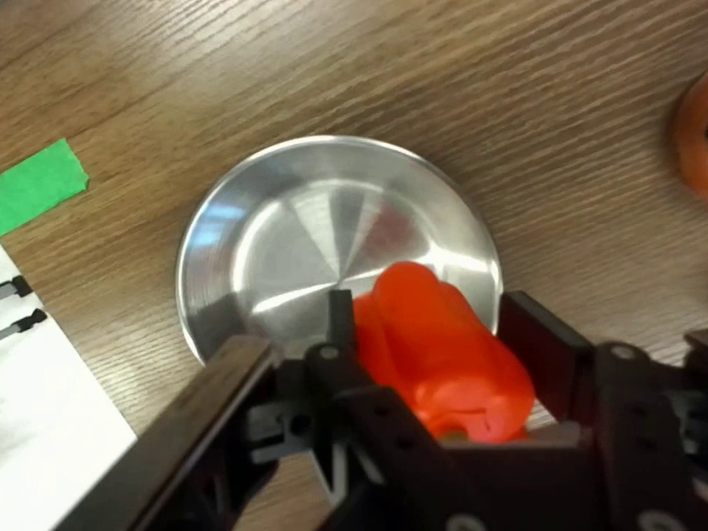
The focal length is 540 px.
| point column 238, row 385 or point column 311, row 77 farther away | point column 311, row 77 |
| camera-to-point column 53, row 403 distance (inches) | 47 |
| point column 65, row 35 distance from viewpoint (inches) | 9 |
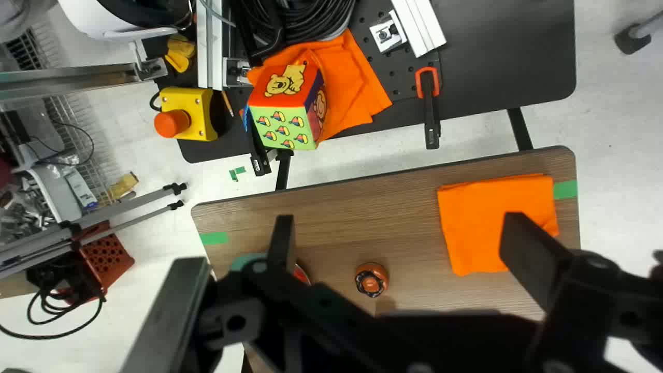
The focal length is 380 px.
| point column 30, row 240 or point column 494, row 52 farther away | point column 30, row 240 |
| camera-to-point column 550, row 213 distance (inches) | 21 |
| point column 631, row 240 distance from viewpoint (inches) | 45 |
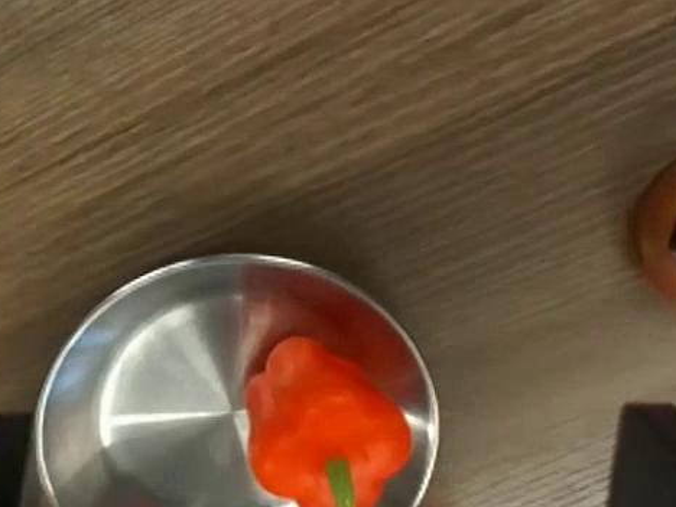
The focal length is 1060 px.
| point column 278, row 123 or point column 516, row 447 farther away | point column 516, row 447 |
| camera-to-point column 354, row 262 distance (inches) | 15 |
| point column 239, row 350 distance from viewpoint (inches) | 15 |
